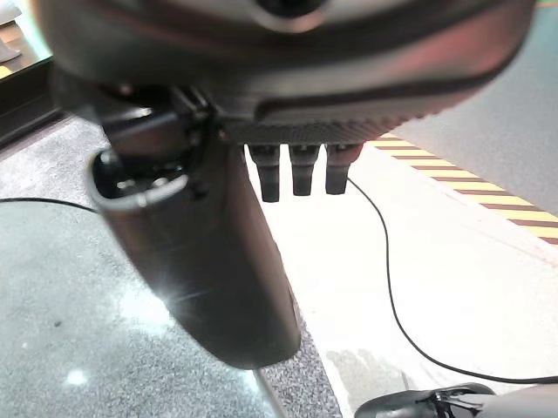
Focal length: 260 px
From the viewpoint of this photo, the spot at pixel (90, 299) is 50 cm away.
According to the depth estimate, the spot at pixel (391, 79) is 5 cm from the camera.
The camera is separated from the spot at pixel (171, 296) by 7 cm.
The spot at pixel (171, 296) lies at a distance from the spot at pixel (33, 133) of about 110 cm.
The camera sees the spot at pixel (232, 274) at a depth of 7 cm.
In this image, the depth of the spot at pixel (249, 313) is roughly 8 cm.
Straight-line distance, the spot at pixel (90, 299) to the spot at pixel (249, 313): 56 cm.
